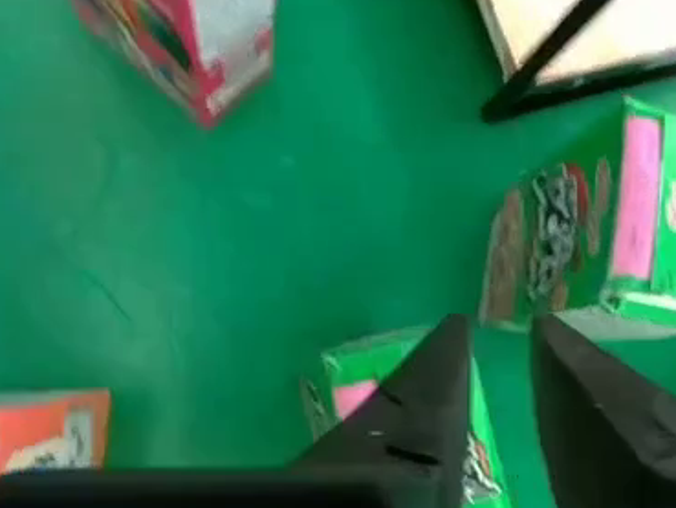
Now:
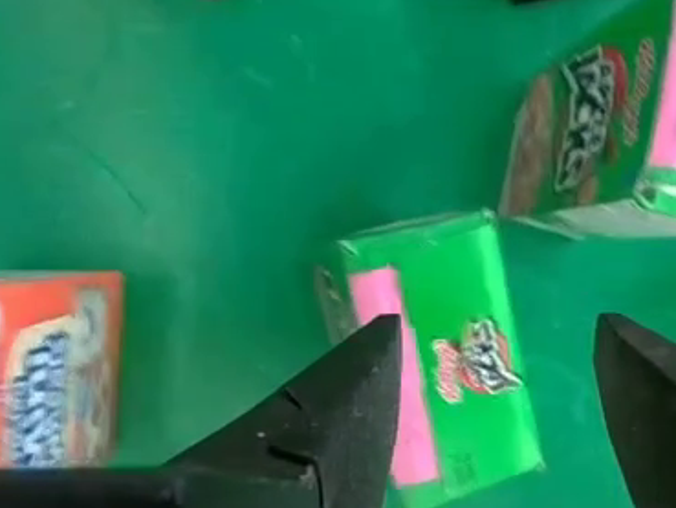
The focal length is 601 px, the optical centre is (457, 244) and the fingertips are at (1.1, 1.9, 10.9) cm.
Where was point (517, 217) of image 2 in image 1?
[495, 322]
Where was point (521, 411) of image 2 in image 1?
out of view
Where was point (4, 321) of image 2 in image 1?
out of view
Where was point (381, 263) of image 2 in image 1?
[363, 374]
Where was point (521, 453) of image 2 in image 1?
out of view
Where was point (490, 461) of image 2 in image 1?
out of view
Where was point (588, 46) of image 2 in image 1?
[553, 163]
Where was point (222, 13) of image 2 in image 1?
[216, 143]
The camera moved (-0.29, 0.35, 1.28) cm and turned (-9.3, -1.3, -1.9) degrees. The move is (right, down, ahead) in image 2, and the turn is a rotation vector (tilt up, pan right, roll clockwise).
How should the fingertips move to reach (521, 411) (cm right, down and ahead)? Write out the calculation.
Same point in image 1: out of view, so can't triangulate
Depth by eye ~ 14.9 cm
Right of the camera = (x - centre x) * depth / focal length = (521 - 457) * 14.9 / 601 = 1.6 cm
Down from the camera = (y - centre y) * depth / focal length = (411 - 244) * 14.9 / 601 = 4.1 cm
From the fingertips = (right, down, depth) - fingertips = (1.6, 4.1, 14.9) - (1.1, 1.9, 10.9) = (0.5, 2.2, 4.0) cm
Between the fingers? no
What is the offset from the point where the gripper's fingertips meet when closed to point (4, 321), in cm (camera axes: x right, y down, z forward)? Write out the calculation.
Same point in image 1: out of view, so can't triangulate
Depth by eye ~ 13.6 cm
Right of the camera ~ -10.4 cm
Down from the camera ~ 1.8 cm
From the fingertips = (right, down, depth) - fingertips = (-10.4, 1.8, 13.6) - (1.1, 1.9, 10.9) = (-11.5, -0.1, 2.7) cm
Between the fingers? no
